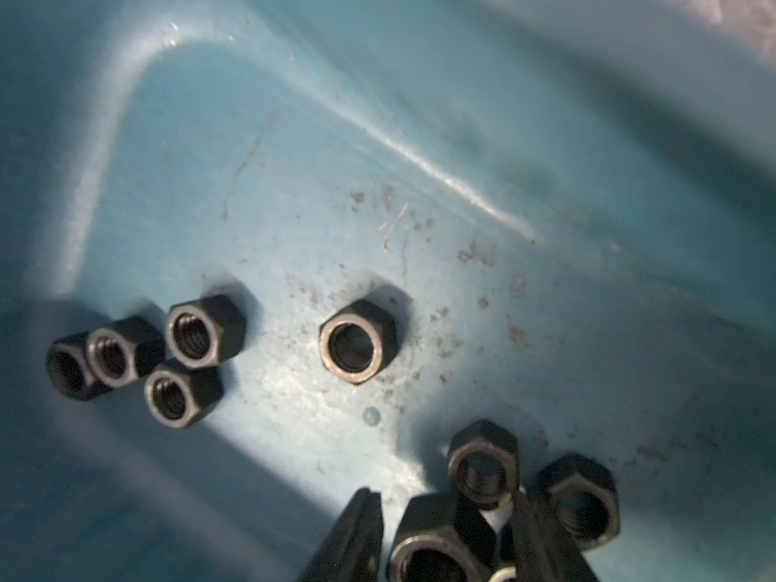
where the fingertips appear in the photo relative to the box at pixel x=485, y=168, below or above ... Below
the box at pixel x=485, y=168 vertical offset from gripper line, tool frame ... Up 3.0 inches
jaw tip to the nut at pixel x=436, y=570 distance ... 0.5 inches
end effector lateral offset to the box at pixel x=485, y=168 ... Right 0.4 inches
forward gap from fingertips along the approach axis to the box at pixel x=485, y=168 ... 1.1 inches
